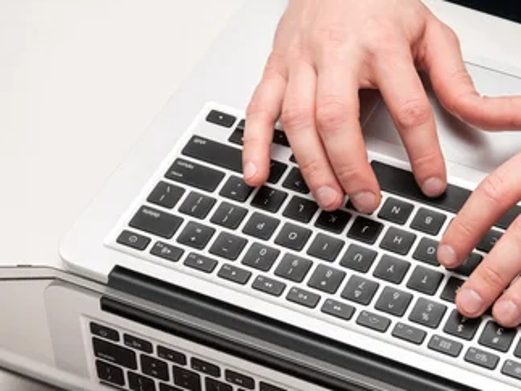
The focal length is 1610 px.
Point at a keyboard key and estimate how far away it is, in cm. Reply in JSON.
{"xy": [194, 175], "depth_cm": 77.5}
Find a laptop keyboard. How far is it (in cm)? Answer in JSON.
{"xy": [381, 265], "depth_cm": 74.1}
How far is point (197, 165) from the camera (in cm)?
78.0
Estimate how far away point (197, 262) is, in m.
0.741
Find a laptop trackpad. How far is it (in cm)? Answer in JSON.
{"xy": [462, 133], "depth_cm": 80.6}
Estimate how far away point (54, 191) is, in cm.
78.6
